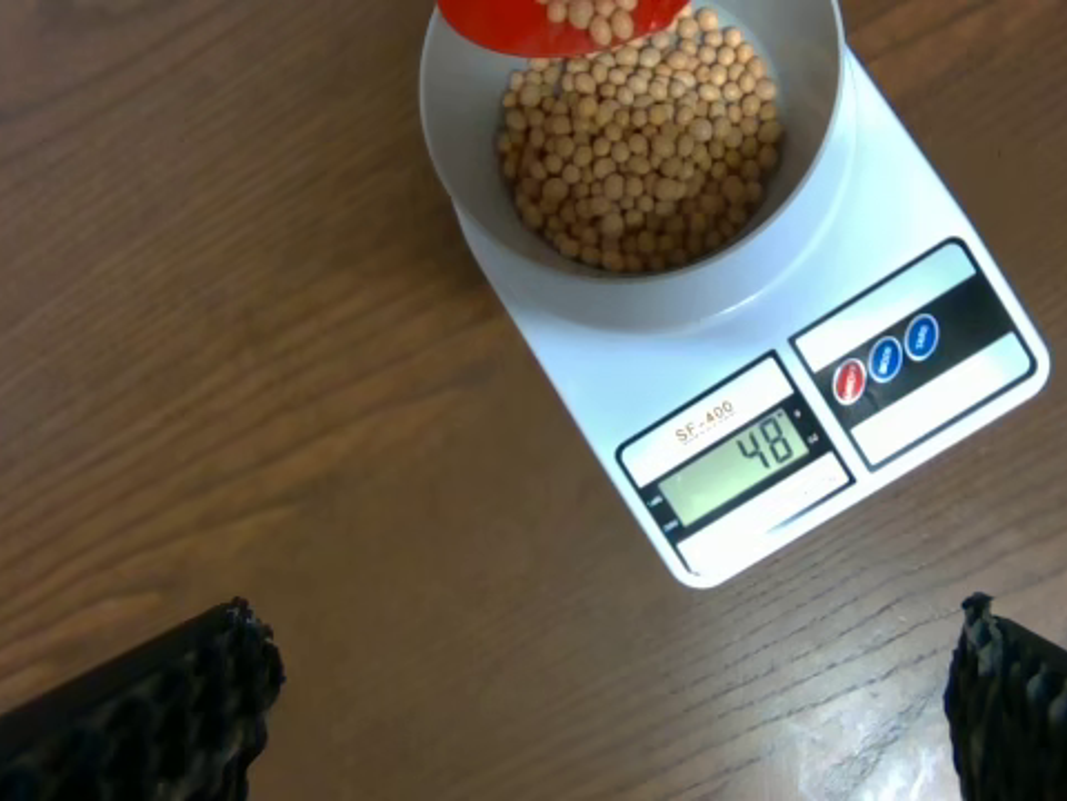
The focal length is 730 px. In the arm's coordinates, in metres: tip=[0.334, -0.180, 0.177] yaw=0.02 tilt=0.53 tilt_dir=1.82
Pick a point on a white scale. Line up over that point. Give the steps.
White scale: pixel (761, 410)
Where the gripper would land: (675, 524)
Gap right in the image ≈ 0.031 m
Gap up in the image ≈ 0.040 m
Image right, in the arm's axes = (cos(yaw), sin(yaw)) = (cos(0.02), sin(0.02)) = (1.000, 0.020)
Image up, in the arm's axes = (-sin(yaw), cos(yaw)) = (-0.020, 1.000)
Move = gap right · image right + gap up · image up = 0.031 · (1.000, 0.020) + 0.040 · (-0.020, 1.000) = (0.030, 0.041) m
New position = tip + move = (0.334, -0.180) + (0.030, 0.041) = (0.364, -0.139) m
Distance to move = √(0.030² + 0.041²) = 0.051 m
Already lined up (within 0.02 m)? 0.051 ≥ 0.02, so no
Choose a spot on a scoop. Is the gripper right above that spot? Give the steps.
Scoop: pixel (530, 34)
Where the gripper would land: (675, 524)
Gap right in the image ≈ -0.030 m
Gap up in the image ≈ 0.131 m
Image right, in the arm's axes = (cos(yaw), sin(yaw)) = (cos(0.02), sin(0.02)) = (1.000, 0.020)
Image up, in the arm's axes = (-sin(yaw), cos(yaw)) = (-0.020, 1.000)
Move = gap right · image right + gap up · image up = -0.030 · (1.000, 0.020) + 0.131 · (-0.020, 1.000) = (-0.033, 0.130) m
New position = tip + move = (0.334, -0.180) + (-0.033, 0.130) = (0.301, -0.050) m
Distance to move = √((-0.033)² + 0.130²) = 0.134 m
Lined up (within 0.02 m)? 0.134 ≥ 0.02, so no
